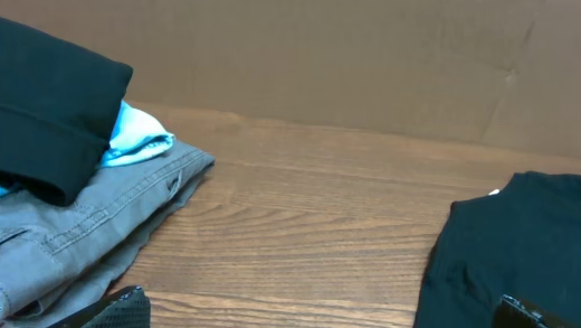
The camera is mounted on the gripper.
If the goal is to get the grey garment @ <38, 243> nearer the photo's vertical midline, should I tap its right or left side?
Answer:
left
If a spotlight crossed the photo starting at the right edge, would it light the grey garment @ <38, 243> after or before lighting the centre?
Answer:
after
